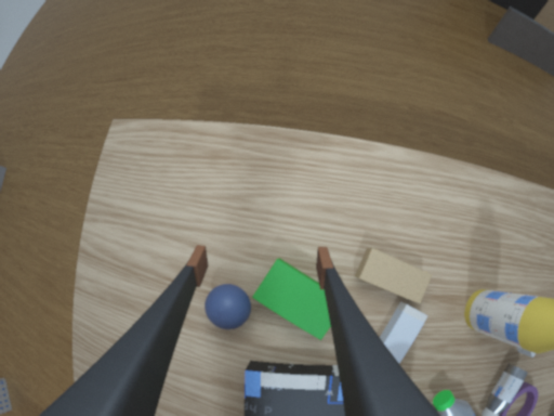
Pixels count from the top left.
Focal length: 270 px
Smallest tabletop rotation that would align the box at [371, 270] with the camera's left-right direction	25°
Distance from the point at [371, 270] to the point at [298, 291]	89 mm
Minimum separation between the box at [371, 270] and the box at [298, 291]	30 mm
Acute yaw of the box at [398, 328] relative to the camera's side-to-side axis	60°
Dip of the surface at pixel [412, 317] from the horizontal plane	0°
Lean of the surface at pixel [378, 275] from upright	90°
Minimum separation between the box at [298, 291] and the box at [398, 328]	74 mm
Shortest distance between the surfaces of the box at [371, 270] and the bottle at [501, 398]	231 mm
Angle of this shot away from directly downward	12°
